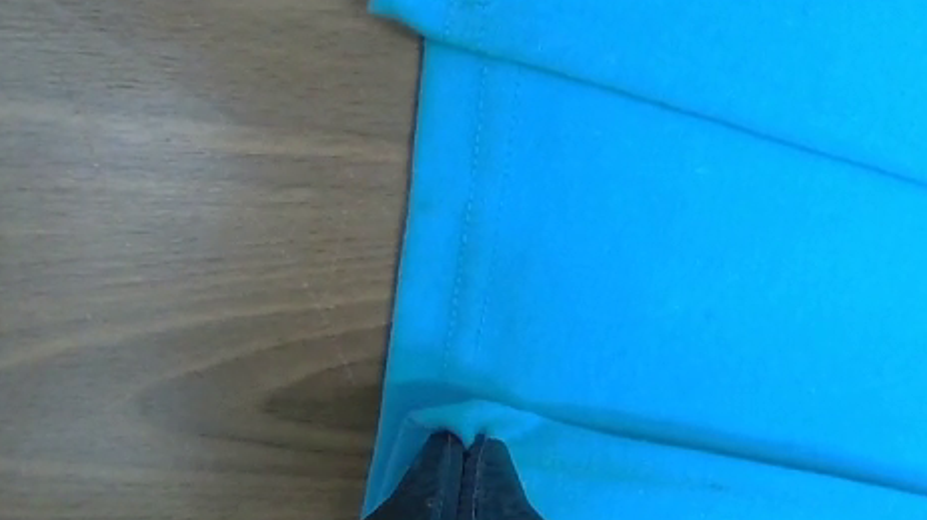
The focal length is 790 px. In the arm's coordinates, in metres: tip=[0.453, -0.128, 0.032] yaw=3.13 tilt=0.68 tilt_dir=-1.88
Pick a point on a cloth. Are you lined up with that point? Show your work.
Cloth: at (767, 259)
Going straight down, the gripper lands at: (457, 429)
Error right in the picture ≈ 0.070 m
Error up in the picture ≈ 0.033 m
Picture right, in the arm's axes = (cos(yaw), sin(yaw)) = (cos(3.13), sin(3.13)) = (-1.000, 0.012)
Picture up, in the arm's axes = (-sin(yaw), cos(yaw)) = (-0.012, -1.000)
Move = error right * picture right + error up * picture up = 0.070 * (-1.000, 0.012) + 0.033 * (-0.012, -1.000) = (-0.070, -0.032) m
Target = tip + move = (0.453, -0.128) + (-0.070, -0.032) = (0.383, -0.160) m
Distance to move = sqrt((-0.070)^2 + (-0.032)^2) = 0.077 m
Lined up (within 0.02 m)? 0.077 >= 0.02, so no
